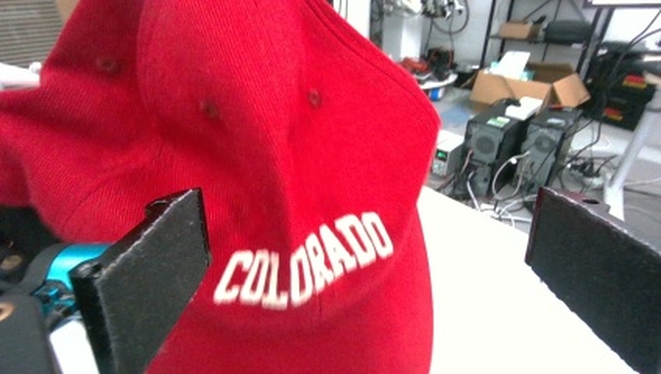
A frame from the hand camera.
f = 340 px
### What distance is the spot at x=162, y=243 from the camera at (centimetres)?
~7 cm

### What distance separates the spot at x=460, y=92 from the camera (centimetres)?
~292 cm

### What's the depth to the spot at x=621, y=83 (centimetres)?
~215 cm

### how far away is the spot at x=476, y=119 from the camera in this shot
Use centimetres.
~151 cm

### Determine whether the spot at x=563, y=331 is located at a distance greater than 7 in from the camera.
yes

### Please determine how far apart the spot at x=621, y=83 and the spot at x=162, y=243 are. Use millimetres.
~2887 mm

